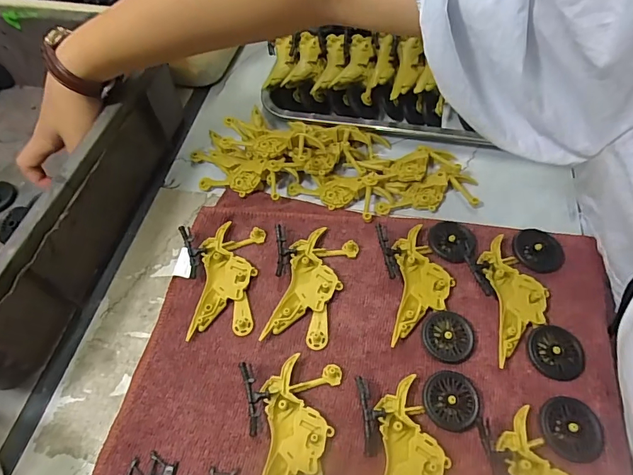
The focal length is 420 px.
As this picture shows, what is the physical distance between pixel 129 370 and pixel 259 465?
0.414 ft

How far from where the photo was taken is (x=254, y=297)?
344 mm

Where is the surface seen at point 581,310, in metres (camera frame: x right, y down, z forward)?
(0.199, 0.055, 0.313)

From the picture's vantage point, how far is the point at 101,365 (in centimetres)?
32.6

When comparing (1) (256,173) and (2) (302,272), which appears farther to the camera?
(1) (256,173)

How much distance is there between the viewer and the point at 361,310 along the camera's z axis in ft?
1.089

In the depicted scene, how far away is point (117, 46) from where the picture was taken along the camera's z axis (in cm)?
29.4

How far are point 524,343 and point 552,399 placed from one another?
0.133 ft

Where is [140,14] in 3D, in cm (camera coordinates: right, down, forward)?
(-11.6, -14.8, 27.6)

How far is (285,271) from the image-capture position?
0.351 m

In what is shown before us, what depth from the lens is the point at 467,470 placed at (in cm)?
26.8

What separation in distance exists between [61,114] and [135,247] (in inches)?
4.92

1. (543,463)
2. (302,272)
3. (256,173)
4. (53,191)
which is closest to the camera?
(543,463)

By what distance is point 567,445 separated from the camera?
26.6 cm

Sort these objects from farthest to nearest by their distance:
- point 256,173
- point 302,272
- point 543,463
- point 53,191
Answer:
point 256,173 > point 302,272 > point 53,191 > point 543,463

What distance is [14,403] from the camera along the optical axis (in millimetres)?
313

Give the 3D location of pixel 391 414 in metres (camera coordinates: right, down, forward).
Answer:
(0.050, 0.119, 0.279)

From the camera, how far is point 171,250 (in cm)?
38.1

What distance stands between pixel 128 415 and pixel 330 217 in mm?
222

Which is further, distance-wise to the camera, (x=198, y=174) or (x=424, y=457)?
(x=198, y=174)

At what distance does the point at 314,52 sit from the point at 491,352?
1.162ft

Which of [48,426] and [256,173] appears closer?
[48,426]

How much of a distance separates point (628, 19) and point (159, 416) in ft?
1.110
